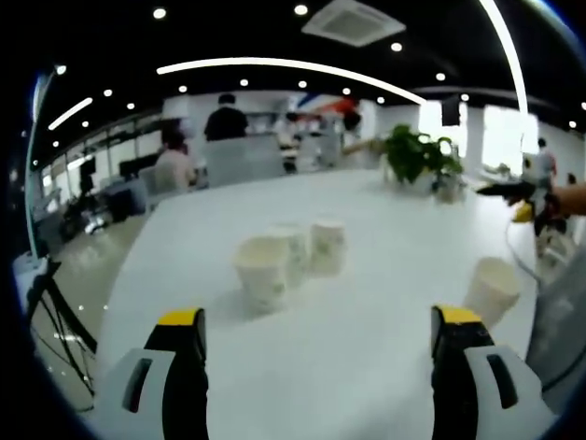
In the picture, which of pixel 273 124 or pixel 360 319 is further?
pixel 273 124

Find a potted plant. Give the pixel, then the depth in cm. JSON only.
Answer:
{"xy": [414, 156], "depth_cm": 64.4}

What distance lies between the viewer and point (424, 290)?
0.245 m

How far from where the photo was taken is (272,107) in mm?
4669

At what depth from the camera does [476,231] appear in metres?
0.393

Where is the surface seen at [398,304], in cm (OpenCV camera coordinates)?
(14.6, 11.8, 23.2)

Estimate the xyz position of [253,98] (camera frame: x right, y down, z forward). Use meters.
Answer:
(-1.099, -3.131, 4.407)

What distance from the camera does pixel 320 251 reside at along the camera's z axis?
30.3 cm

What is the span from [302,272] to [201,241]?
28.6cm

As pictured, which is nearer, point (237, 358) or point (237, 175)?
point (237, 358)

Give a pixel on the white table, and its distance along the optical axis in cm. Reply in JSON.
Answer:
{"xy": [368, 369], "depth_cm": 15.2}

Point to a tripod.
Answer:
(60,322)

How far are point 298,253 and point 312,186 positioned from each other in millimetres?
654

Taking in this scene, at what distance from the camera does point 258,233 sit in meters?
0.474

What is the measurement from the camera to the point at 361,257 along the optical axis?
35.0 centimetres

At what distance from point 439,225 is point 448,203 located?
0.295 metres

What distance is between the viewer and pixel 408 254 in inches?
13.38

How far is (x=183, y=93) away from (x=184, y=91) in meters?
0.153

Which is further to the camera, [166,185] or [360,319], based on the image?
[166,185]

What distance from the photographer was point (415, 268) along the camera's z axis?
0.977 ft
